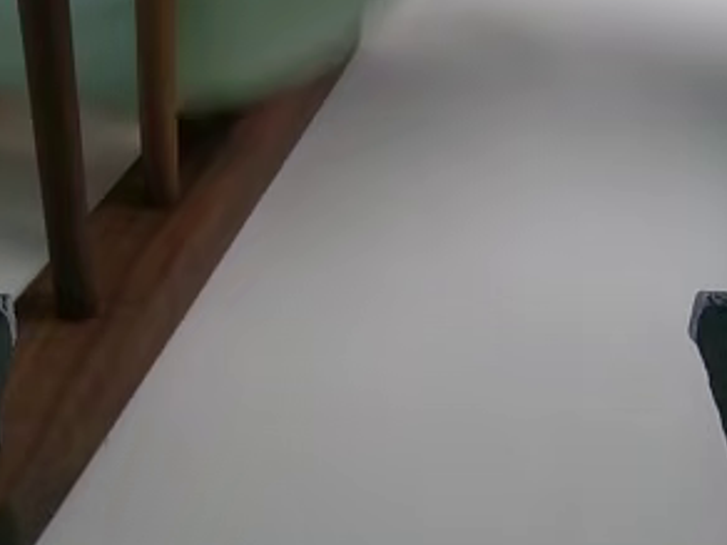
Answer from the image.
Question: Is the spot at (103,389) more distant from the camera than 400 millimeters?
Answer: nope

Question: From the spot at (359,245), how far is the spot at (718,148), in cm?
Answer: ~11.3 centimeters

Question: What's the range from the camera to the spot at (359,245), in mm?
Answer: I'd estimate 239 millimeters.

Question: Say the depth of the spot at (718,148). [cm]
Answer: Around 28.4 centimeters.

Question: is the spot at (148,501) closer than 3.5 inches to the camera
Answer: nope

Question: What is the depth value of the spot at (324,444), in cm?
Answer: Around 19.2 centimeters.

